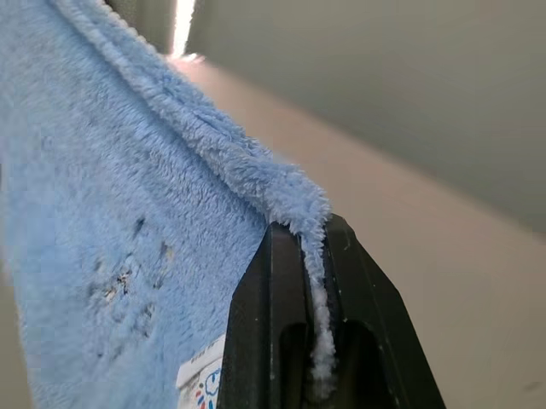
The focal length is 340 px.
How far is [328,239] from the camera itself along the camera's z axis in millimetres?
75

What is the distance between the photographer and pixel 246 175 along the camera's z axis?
0.092m

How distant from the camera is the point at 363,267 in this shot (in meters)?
0.071

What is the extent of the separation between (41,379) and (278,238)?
0.140 m

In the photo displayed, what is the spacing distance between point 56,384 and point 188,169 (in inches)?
4.40

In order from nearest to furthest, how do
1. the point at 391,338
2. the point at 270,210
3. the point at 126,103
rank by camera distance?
the point at 391,338, the point at 270,210, the point at 126,103

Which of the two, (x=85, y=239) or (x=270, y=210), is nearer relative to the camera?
(x=270, y=210)

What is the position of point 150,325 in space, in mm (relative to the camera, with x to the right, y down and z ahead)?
(-43, 44, 122)

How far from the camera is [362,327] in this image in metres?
0.062

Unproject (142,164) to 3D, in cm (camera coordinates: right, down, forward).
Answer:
(-4.7, -1.5, 12.6)

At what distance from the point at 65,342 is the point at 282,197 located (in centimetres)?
12.3

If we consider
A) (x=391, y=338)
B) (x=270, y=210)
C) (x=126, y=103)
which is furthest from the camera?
(x=126, y=103)

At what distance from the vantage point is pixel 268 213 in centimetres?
8.6

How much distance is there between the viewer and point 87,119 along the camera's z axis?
0.142 metres

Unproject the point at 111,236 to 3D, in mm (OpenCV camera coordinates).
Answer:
(-65, 13, 139)

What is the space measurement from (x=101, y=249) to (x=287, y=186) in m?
0.095

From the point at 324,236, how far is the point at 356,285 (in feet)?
0.046

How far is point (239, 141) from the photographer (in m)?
0.097

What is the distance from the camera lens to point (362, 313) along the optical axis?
63mm

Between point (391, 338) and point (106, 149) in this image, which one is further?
point (106, 149)

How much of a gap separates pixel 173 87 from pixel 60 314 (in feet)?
0.366

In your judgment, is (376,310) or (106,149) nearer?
(376,310)

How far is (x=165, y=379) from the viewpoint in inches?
4.35
